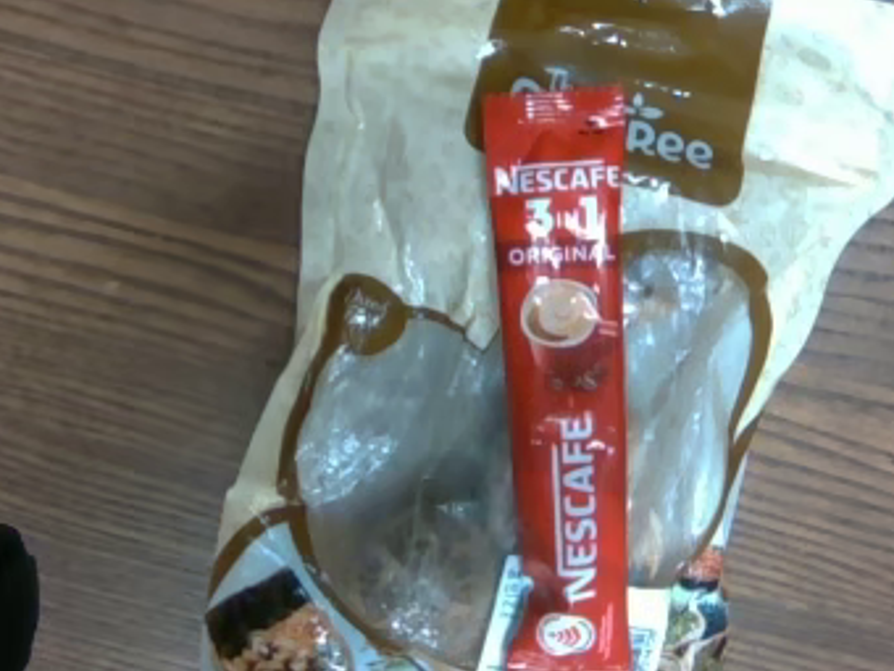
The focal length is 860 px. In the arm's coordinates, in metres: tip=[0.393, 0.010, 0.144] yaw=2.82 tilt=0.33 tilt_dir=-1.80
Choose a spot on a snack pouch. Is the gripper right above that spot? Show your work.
Snack pouch: at (771, 69)
Where the gripper would land: (487, 344)
Error right in the image ≈ 0.072 m
Error up in the image ≈ 0.069 m
Image right, in the arm's axes = (cos(yaw), sin(yaw)) = (cos(2.82), sin(2.82)) = (-0.949, 0.316)
Image up, in the arm's axes = (-sin(yaw), cos(yaw)) = (-0.316, -0.949)
Move = error right × image right + error up × image up = 0.072 × (-0.949, 0.316) + 0.069 × (-0.316, -0.949) = (-0.090, -0.043) m
Goal = tip + move = (0.393, 0.010) + (-0.090, -0.043) = (0.303, -0.033) m
Length of the move = √((-0.090)² + (-0.043)²) = 0.100 m
Lined up (within 0.02 m)? 0.100 ≥ 0.02, so no
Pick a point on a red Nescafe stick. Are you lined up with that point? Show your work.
Red Nescafe stick: at (550, 130)
Where the gripper would land: (487, 344)
Error right in the image ≈ 0.015 m
Error up in the image ≈ 0.053 m
Image right, in the arm's axes = (cos(yaw), sin(yaw)) = (cos(2.82), sin(2.82)) = (-0.949, 0.316)
Image up, in the arm's axes = (-sin(yaw), cos(yaw)) = (-0.316, -0.949)
Move = error right × image right + error up × image up = 0.015 × (-0.949, 0.316) + 0.053 × (-0.316, -0.949) = (-0.031, -0.046) m
Goal = tip + move = (0.393, 0.010) + (-0.031, -0.046) = (0.362, -0.036) m
Length of the move = √((-0.031)² + (-0.046)²) = 0.055 m
Lined up (within 0.02 m)? 0.055 ≥ 0.02, so no
